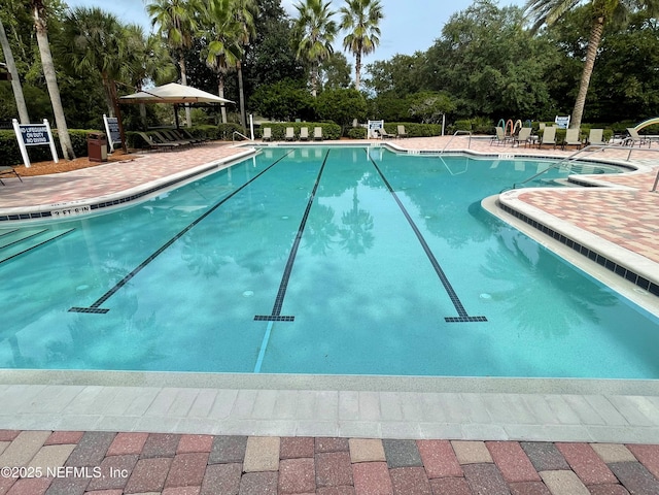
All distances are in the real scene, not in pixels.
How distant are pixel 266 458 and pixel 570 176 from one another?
419 inches

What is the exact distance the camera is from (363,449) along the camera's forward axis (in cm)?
179

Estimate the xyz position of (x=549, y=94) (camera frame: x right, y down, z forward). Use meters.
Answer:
(16.28, -11.32, 27.03)

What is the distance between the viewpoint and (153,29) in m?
20.7

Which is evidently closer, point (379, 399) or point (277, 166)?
point (379, 399)

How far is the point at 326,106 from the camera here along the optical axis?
2434 centimetres

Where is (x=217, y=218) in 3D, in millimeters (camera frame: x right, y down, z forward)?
(-2174, -571, 7102)

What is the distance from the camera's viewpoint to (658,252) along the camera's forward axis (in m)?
4.18

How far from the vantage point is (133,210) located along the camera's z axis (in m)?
7.37

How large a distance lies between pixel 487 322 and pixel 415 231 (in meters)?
2.93

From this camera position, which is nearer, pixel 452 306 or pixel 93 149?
pixel 452 306

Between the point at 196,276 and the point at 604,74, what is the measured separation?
1217 inches

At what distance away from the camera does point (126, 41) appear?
47.0ft

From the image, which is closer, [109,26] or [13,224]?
[13,224]

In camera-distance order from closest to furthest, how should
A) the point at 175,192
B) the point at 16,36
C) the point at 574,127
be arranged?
the point at 175,192
the point at 574,127
the point at 16,36

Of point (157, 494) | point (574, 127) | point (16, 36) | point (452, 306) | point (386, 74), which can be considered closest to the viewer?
point (157, 494)

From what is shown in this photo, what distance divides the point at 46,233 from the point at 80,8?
10847 mm

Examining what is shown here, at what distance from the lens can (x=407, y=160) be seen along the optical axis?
14.5m

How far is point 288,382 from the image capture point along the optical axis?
2355 millimetres

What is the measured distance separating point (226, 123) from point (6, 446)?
24.2 metres

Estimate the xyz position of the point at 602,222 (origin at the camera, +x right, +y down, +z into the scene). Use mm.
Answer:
(4006, -370, 5348)

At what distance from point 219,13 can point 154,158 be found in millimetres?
12554

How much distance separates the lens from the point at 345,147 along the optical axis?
19875 millimetres
